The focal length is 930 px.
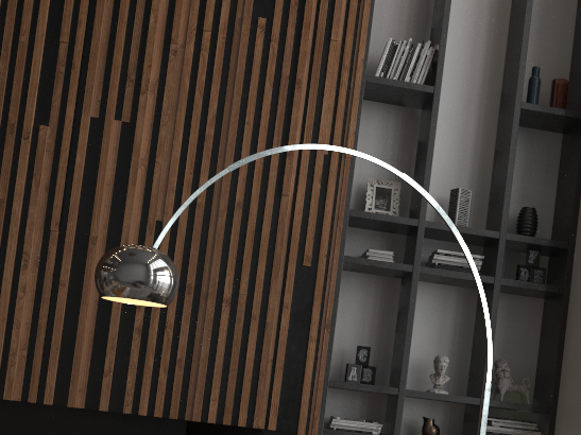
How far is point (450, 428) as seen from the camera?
574cm

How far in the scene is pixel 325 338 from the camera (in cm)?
528

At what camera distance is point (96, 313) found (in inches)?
205

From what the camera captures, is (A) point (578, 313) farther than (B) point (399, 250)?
No

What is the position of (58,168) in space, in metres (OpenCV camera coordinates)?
(-1.26, -0.25, 5.32)

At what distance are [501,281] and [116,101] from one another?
2.47 meters

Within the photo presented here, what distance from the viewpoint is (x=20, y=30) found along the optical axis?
545 centimetres

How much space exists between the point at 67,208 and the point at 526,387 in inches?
116

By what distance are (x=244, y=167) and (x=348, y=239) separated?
2.92ft

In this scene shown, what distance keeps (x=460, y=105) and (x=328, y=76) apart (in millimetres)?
1046

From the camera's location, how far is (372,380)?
5.57m

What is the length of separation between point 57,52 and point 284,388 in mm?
2242

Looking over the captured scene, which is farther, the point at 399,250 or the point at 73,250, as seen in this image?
the point at 399,250

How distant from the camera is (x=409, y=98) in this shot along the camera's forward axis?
5.92 meters

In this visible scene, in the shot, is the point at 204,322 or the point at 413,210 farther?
the point at 413,210

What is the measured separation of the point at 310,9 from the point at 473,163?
1.42 meters

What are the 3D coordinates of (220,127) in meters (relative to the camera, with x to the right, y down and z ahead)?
(-0.39, -0.49, 5.47)

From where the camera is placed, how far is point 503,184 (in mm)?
5740

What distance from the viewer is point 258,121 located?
5.49 m

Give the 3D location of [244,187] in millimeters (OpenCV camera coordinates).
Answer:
(-255, -163, 5402)

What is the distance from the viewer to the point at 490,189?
604 cm
